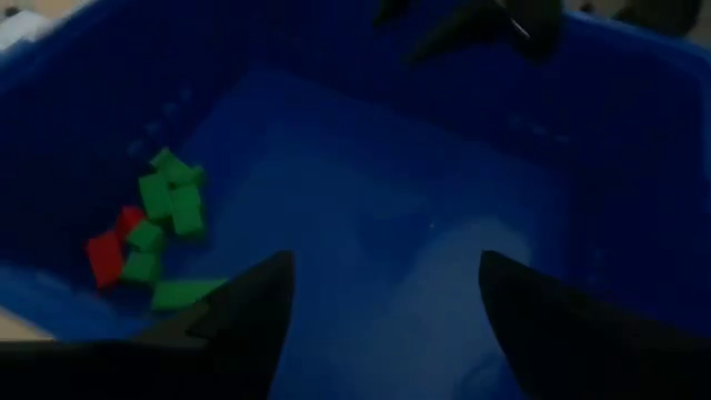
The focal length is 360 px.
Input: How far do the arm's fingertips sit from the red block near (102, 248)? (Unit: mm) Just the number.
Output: 399
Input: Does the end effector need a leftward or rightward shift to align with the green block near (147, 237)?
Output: left
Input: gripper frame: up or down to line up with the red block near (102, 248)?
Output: down
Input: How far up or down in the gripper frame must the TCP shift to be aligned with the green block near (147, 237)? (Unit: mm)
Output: down 111
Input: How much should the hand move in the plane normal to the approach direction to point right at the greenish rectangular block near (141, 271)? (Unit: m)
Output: left 0.233, down 0.136
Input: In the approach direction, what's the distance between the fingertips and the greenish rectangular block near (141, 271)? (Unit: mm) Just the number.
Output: 223
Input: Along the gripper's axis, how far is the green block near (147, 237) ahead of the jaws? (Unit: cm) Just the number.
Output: 25.4
